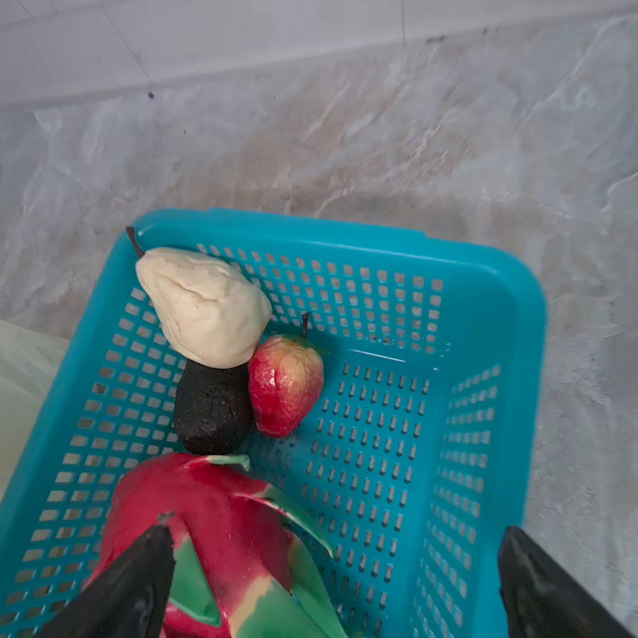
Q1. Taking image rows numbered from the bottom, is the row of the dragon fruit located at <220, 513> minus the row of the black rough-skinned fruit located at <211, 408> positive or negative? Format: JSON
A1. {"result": "negative"}

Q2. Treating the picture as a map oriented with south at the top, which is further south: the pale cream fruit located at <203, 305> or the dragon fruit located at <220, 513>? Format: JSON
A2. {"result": "the pale cream fruit"}

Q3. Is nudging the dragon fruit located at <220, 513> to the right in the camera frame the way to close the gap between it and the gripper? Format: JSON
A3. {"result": "yes"}

